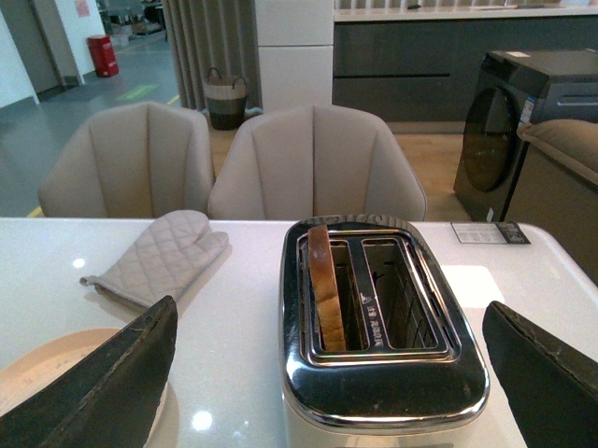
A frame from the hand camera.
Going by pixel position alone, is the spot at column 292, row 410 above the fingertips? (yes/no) No.
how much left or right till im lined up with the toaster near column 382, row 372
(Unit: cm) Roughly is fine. 5 cm right to line up with the toaster near column 382, row 372.
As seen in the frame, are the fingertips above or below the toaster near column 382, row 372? In the frame, the fingertips are above the toaster near column 382, row 372.
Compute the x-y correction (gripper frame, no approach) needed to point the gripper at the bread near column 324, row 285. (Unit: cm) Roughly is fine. The alignment correction needed for the bread near column 324, row 285 in the gripper's frame is 1 cm right and 12 cm down.
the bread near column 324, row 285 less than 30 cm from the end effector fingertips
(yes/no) yes
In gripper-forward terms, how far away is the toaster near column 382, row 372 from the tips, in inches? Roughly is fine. I'd say 4 in.
